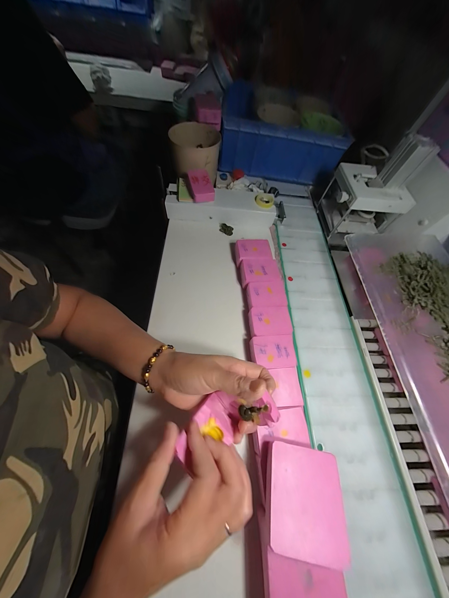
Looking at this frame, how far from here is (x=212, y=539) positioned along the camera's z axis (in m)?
0.151

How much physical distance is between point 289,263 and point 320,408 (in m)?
0.281

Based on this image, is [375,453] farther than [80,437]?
Yes

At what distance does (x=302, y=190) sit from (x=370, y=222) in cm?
22.0

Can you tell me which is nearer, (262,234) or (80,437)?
(80,437)

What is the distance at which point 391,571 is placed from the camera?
8.98 inches

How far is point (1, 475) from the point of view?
0.465ft

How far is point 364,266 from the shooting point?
328 millimetres

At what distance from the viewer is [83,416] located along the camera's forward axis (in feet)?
0.650

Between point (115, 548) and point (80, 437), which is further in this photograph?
point (80, 437)

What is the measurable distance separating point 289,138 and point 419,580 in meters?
0.779

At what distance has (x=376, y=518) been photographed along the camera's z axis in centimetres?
24.9

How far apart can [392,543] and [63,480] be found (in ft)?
1.262

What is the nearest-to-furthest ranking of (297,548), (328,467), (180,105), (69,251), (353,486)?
(297,548) → (328,467) → (353,486) → (180,105) → (69,251)

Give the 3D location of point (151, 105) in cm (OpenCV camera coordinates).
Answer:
(-30.0, -79.1, 78.8)

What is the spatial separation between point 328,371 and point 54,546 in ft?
1.196

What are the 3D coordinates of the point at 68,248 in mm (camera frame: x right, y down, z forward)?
(-1008, -326, 1244)

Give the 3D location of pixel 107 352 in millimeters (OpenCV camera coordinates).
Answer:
(-156, 71, 258)

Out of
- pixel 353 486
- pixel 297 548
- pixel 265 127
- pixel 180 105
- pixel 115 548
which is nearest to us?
pixel 115 548

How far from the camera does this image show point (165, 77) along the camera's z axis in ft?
3.026

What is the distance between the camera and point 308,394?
1.010 feet

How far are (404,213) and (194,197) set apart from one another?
17.89 inches

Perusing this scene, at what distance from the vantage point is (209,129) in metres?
0.469
